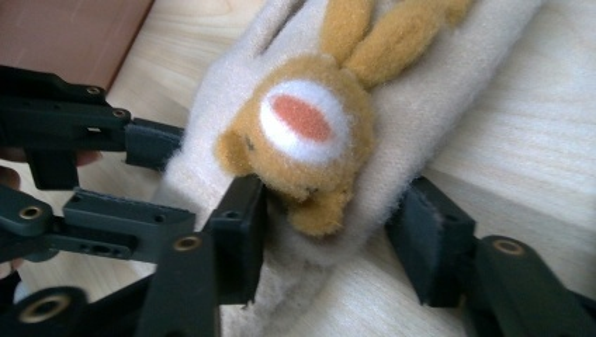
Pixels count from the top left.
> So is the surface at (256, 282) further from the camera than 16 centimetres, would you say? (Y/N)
N
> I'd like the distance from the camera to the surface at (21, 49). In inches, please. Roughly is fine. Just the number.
7
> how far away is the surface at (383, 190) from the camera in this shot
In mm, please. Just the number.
81
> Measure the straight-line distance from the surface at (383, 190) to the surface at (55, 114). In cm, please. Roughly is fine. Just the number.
14
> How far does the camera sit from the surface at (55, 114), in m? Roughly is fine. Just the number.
0.13
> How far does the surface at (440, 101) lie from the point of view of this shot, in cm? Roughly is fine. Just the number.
9
